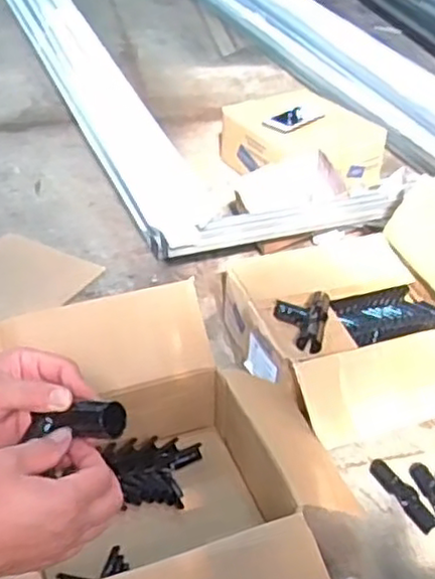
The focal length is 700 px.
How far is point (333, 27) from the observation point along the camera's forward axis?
2151mm

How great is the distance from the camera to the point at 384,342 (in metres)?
1.09

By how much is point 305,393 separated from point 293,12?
5.267 feet

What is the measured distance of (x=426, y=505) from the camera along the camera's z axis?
3.206 ft

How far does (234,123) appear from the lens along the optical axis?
1.72 metres

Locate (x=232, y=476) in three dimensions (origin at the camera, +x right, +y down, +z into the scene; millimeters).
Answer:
(21, 267, 983)

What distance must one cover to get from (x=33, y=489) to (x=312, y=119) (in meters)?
1.29

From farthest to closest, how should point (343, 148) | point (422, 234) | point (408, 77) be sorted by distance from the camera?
1. point (408, 77)
2. point (343, 148)
3. point (422, 234)

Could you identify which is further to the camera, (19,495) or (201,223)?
(201,223)

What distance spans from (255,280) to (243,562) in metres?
0.66

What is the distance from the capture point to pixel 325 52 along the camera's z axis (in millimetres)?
2192

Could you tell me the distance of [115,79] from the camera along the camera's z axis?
5.884 feet

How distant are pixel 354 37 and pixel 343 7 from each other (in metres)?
0.73

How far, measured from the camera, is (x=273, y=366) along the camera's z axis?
43.27 inches

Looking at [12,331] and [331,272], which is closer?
[12,331]

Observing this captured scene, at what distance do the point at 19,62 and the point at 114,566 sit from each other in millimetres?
1846

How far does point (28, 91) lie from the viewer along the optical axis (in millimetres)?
2109

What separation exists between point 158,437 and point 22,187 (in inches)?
34.51

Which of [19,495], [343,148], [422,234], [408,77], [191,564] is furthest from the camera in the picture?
[408,77]

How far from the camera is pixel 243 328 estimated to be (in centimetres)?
122.4

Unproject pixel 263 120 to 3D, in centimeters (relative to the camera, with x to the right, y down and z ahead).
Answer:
(10.8, -39.5, 168.5)

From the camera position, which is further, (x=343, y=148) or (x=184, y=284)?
(x=343, y=148)

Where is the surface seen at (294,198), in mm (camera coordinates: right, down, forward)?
(151, -176, 1389)
